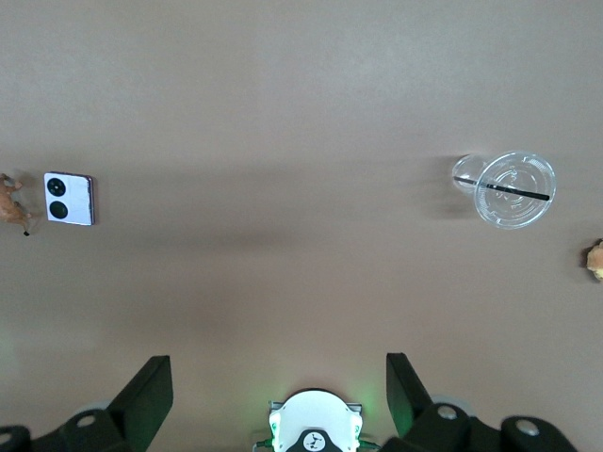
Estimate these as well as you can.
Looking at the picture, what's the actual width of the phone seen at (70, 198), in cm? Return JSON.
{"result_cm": 8.2}

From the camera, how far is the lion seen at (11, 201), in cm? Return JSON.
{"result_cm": 61.4}

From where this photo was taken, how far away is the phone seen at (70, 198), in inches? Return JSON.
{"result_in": 24.0}

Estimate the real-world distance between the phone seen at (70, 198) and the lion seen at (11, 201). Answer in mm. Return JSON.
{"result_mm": 104}

